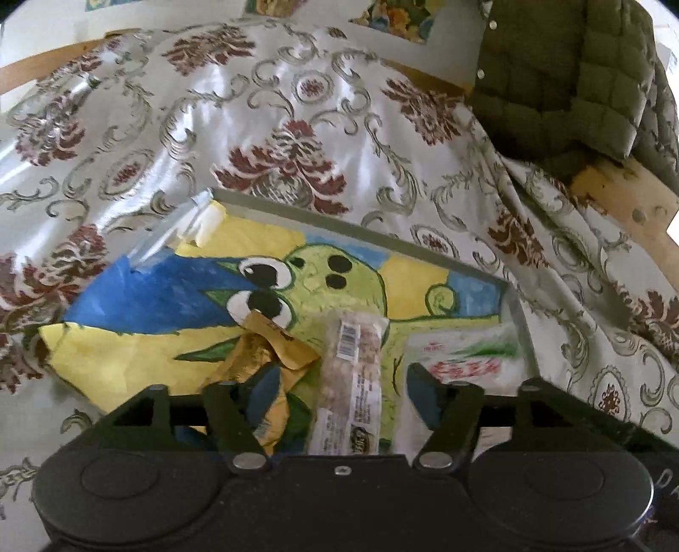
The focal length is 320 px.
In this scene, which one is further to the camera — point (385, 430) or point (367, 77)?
point (367, 77)

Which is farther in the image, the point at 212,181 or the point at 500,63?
the point at 500,63

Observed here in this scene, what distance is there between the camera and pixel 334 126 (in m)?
0.406

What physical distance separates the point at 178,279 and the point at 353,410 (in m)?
0.185

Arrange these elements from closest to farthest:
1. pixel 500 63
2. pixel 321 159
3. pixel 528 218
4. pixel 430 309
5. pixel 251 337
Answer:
pixel 251 337, pixel 430 309, pixel 321 159, pixel 528 218, pixel 500 63

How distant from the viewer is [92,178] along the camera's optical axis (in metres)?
0.262

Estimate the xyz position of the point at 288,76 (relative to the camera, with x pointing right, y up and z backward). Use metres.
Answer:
(-0.083, 0.328, -0.394)

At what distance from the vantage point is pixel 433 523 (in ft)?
0.141

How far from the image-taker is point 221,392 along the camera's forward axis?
8.9 cm

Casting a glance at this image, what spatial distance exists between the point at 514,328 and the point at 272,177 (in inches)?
12.62

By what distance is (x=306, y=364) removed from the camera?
21.3cm

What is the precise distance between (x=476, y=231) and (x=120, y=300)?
1.485 ft

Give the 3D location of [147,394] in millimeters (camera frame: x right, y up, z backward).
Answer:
(-59, -31, -79)

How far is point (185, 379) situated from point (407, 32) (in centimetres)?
99.3

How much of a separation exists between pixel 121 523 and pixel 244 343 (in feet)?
0.628

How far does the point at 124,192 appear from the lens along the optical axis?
26.4 centimetres

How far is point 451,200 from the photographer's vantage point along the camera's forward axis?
448mm

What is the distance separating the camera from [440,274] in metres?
0.327

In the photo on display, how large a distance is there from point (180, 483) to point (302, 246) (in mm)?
282

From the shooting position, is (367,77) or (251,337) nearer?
(251,337)

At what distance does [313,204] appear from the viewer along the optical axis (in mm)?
376

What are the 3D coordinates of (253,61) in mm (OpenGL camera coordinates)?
(-139, 354, -377)

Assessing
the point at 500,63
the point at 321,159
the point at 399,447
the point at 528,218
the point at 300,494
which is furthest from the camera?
the point at 500,63
